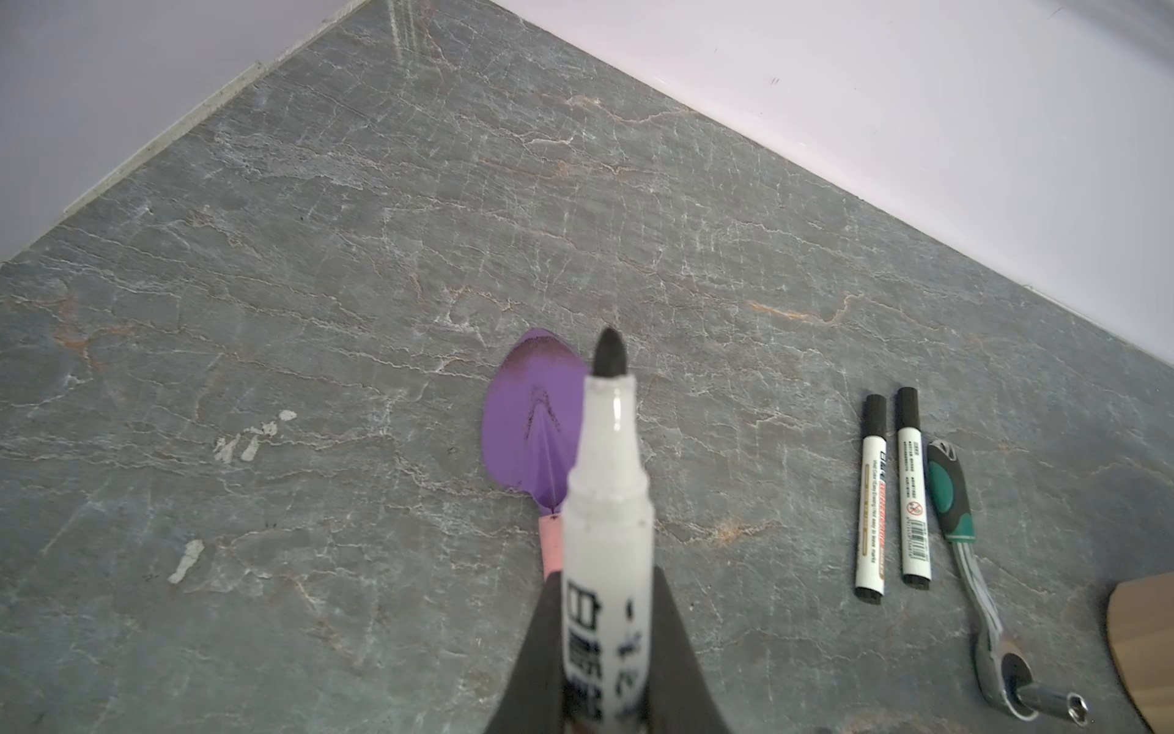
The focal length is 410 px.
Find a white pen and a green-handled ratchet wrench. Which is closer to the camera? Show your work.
White pen: at (605, 681), depth: about 6.2 cm
Green-handled ratchet wrench: at (1012, 692), depth: about 24.2 cm
Compare the depths: 6.2 < 24.2
Closer to the camera: white pen
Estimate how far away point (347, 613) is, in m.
0.191
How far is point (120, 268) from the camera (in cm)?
22.6
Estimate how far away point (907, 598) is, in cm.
26.5
